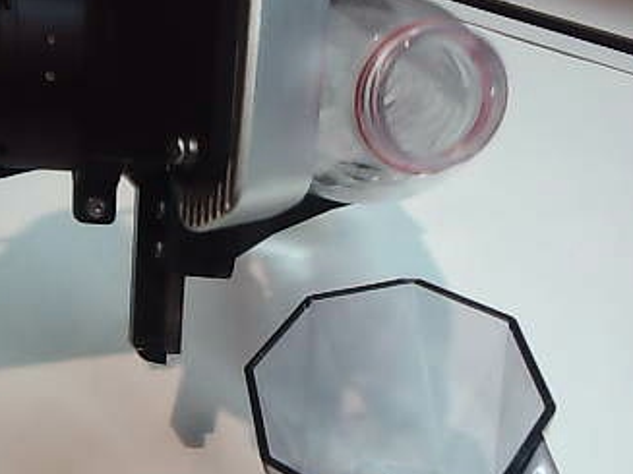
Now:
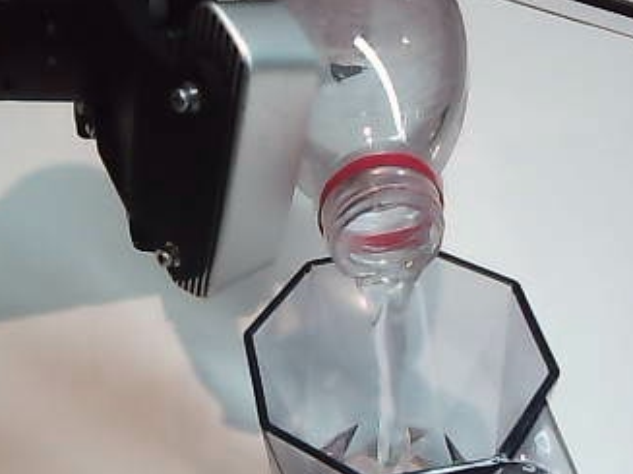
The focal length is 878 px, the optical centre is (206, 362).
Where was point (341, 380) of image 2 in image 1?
[340, 413]
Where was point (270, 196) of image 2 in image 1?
moved
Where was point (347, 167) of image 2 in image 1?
moved
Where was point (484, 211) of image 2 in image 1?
[476, 248]
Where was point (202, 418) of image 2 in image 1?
[201, 452]
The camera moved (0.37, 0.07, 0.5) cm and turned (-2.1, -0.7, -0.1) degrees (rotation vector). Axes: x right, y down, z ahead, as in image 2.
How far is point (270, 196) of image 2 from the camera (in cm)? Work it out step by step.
Same point in image 1: it moved, so can't triangulate
Estimated depth ≈ 20.6 cm
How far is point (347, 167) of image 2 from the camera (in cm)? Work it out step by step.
Same point in image 1: it moved, so can't triangulate
Estimated depth ≈ 21.6 cm
